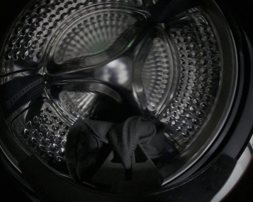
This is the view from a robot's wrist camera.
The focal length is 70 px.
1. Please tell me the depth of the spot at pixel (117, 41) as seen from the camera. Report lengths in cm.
14.3 centimeters
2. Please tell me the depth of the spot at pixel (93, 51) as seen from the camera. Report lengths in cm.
14.4 centimeters
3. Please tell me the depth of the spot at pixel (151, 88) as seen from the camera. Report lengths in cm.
24.3 centimeters
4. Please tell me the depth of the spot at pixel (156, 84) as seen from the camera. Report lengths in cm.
24.7 centimeters
